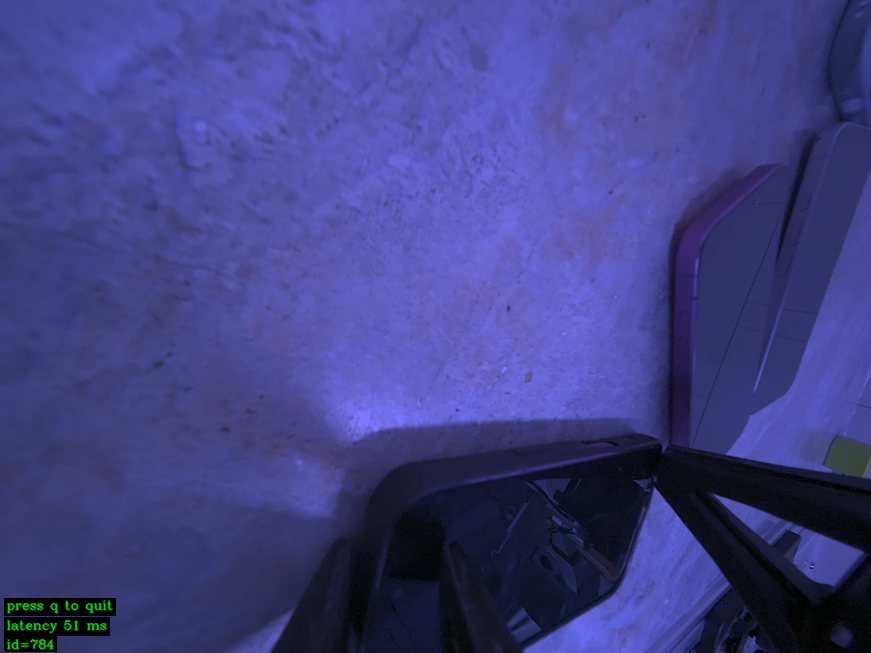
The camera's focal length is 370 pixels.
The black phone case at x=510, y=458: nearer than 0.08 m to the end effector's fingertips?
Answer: yes
